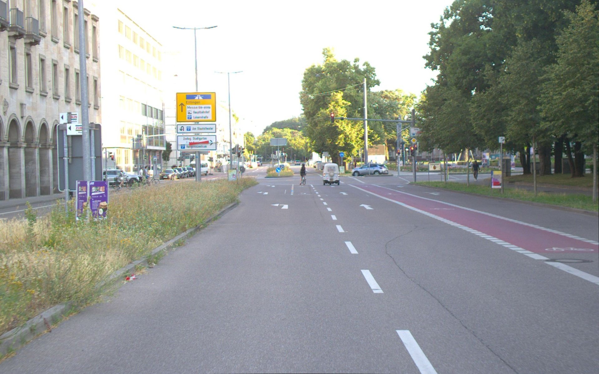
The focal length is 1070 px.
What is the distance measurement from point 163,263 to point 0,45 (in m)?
43.3

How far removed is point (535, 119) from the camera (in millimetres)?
47968

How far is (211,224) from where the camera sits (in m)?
25.6

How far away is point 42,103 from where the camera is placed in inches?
2590

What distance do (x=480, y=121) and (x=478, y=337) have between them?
192 feet

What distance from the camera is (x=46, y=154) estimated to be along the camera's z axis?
66624mm

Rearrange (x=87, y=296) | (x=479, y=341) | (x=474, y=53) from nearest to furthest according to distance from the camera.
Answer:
1. (x=479, y=341)
2. (x=87, y=296)
3. (x=474, y=53)

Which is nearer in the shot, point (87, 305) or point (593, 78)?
point (87, 305)

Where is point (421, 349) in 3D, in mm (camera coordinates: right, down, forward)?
(1064, 1427, 9218)

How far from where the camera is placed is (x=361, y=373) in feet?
26.6

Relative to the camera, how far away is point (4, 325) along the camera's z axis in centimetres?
818

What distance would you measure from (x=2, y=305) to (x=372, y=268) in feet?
29.5

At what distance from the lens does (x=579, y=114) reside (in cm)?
3856

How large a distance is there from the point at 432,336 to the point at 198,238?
43.6 ft

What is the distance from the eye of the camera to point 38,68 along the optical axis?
215 ft

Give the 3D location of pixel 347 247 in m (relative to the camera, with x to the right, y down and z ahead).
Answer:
(0.96, 1.23, 20.71)

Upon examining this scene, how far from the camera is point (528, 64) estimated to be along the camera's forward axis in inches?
1881

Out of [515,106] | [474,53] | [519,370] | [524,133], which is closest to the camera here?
[519,370]

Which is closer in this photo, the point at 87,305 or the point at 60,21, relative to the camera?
the point at 87,305

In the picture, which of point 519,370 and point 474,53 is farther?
point 474,53

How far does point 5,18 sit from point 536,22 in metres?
27.5

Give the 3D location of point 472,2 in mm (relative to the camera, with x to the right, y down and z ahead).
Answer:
(12638, -12971, 77256)

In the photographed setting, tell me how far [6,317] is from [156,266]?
804 cm
